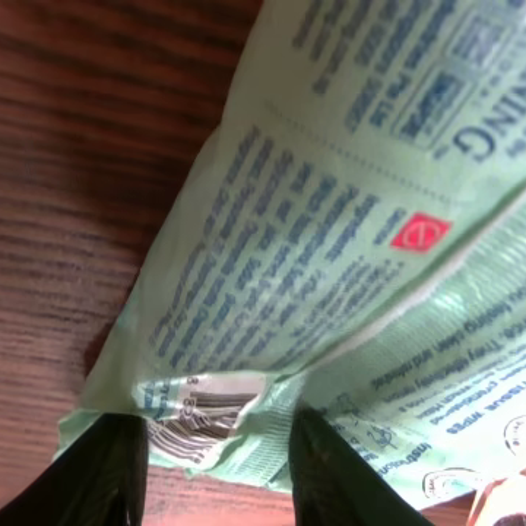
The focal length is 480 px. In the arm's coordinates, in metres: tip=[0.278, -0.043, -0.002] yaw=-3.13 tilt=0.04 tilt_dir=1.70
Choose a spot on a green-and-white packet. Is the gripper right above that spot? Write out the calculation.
Green-and-white packet: at (411, 268)
Spot straight below the gripper: (209, 431)
Error right in the picture ≈ 0.027 m
Error up in the picture ≈ 0.045 m
Picture right, in the arm's axes = (cos(yaw), sin(yaw)) = (cos(-3.13), sin(-3.13)) = (-1.000, -0.012)
Picture up, in the arm's axes = (-sin(yaw), cos(yaw)) = (0.012, -1.000)
Move = error right * picture right + error up * picture up = 0.027 * (-1.000, -0.012) + 0.045 * (0.012, -1.000) = (-0.026, -0.045) m
New position = tip + move = (0.278, -0.043) + (-0.026, -0.045) = (0.252, -0.088) m
Length of the move = sqrt((-0.026)^2 + (-0.045)^2) = 0.052 m
Lined up (within 0.02 m)? 0.052 >= 0.02, so no
